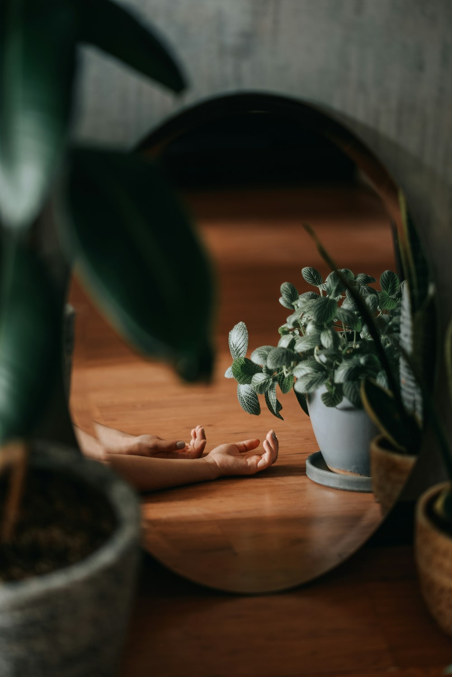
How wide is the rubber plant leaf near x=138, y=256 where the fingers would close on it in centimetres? 9.3 centimetres
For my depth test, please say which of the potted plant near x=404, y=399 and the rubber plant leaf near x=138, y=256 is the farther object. The potted plant
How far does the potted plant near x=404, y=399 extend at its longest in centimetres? 33.8 centimetres
